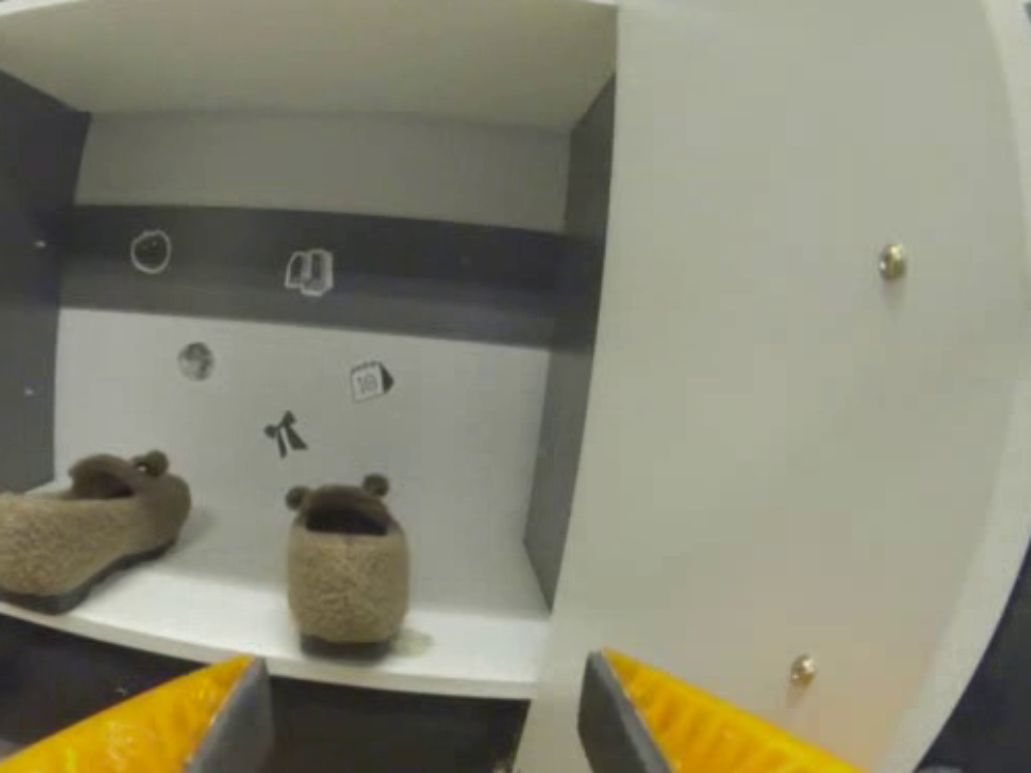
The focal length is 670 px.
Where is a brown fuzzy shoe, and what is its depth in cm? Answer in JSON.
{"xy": [351, 552], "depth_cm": 35.3}
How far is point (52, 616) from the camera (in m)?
0.357
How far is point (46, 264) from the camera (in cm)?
58.1
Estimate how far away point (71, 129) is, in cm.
57.1
